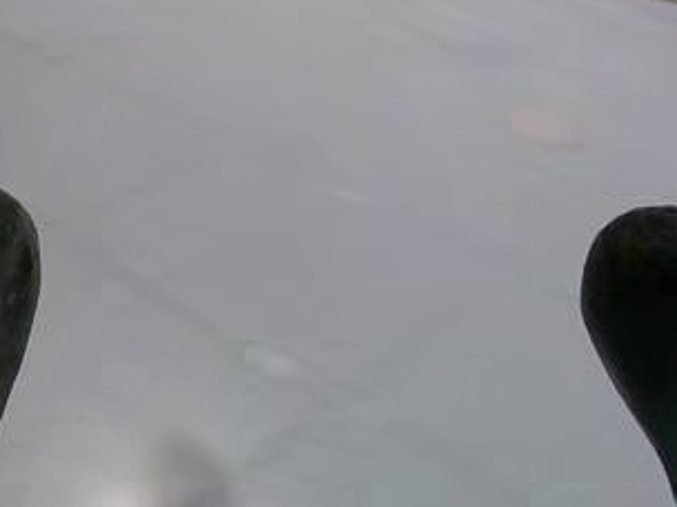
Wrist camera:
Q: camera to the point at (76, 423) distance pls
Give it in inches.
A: Looks like 8.6 in.
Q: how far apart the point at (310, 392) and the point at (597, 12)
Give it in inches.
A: Around 25.2 in, point to point.
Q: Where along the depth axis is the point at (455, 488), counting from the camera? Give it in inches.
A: 9.4 in.
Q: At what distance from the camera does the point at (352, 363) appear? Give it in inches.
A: Roughly 10.6 in from the viewpoint.
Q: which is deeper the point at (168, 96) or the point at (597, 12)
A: The point at (597, 12) is more distant.
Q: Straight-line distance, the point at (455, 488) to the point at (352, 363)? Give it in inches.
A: Somewhere around 1.9 in.
